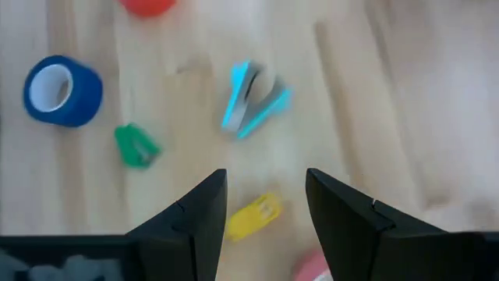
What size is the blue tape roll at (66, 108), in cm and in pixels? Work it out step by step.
Real span ≈ 5.7 cm
Edge pixels: (55, 124), (71, 59)
Apparent span = √((71 - 55)² + (124 - 59)²) = 67 px
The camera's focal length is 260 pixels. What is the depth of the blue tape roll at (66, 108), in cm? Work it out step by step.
Depth = focal length · real span / apparent span = 260 · 5.7 / 67 = 22.1 cm
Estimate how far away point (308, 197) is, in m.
0.102
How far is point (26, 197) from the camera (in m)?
0.232
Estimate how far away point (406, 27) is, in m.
0.188
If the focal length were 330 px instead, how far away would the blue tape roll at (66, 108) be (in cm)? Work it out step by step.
Depth = focal length · real span / apparent span = 330 · 5.7 / 67 = 28.1 cm
